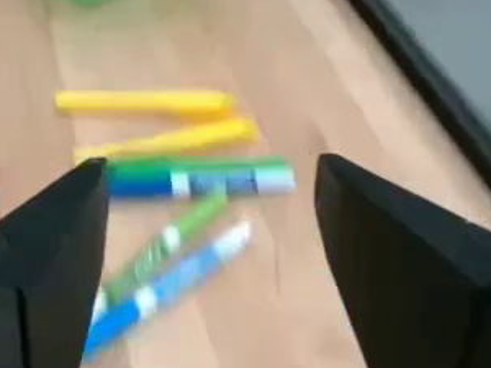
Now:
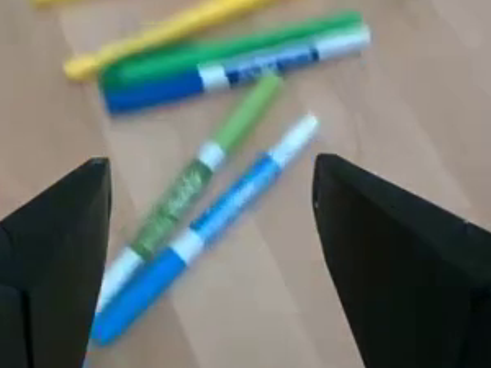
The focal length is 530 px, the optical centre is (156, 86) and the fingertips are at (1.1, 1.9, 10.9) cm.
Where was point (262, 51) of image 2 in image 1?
[217, 170]
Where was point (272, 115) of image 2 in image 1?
[218, 219]
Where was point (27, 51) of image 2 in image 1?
[45, 140]
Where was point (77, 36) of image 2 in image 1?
[85, 137]
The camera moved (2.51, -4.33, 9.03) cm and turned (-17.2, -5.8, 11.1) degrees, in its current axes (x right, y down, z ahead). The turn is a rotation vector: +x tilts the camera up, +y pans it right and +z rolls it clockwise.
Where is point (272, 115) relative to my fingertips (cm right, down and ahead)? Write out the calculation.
In image 1: (218, 219)
Lens distortion: small
Without the rotation = (218, 219) rotated by (17.2, 5.8, -11.1) degrees = (280, 40)
Shift in y = 40 - 115 = -75 px
Pixels from centre = 40 - 86 = -46 px
Depth = (focal length × move down - pixels from centre × move ahead) / shift = (530 × (-4.33) - (-46) × 9.03) / (-75) = (-2294.9 - (-415.38)) / (-75) = -1879.52 / (-75) = 25.1 cm
Right of the camera = (x - centre x) × depth / focal length = (272 - 156) × 25.1 / 530 = 5.5 cm
Down from the camera = (y - centre y) × depth / focal length = (115 - 86) × 25.1 / 530 = 1.4 cm
Offset = (right, down, depth) - fingertips = (5.5, 1.4, 25.1) - (1.1, 1.9, 10.9) = (4.4, -0.5, 14.2) cm
Would closing now pinch that exact spot? no
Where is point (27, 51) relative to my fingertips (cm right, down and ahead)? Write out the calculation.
In image 1: (45, 140)
Lens distortion: small
Without the rotation = (45, 140) rotated by (17.2, 5.8, -11.1) degrees = (96, -4)
Shift in x = 96 - 27 = 69 px
Pixels from centre = 96 - 156 = -60 px
Depth = (focal length × move right - pixels from centre × move ahead) / shift = (530 × 2.51 - (-60) × 9.03) / 69 = (1330.3 - (-541.8)) / 69 = 1872.1 / 69 = 27.1 cm
Right of the camera = (x - centre x) × depth / focal length = (27 - 156) × 27.1 / 530 = -6.6 cm
Down from the camera = (y - centre y) × depth / focal length = (51 - 86) × 27.1 / 530 = -1.8 cm
Offset = (right, down, depth) - fingertips = (-6.6, -1.8, 27.1) - (1.1, 1.9, 10.9) = (-7.7, -3.7, 16.2) cm
Would closing now pinch that exact spot? no
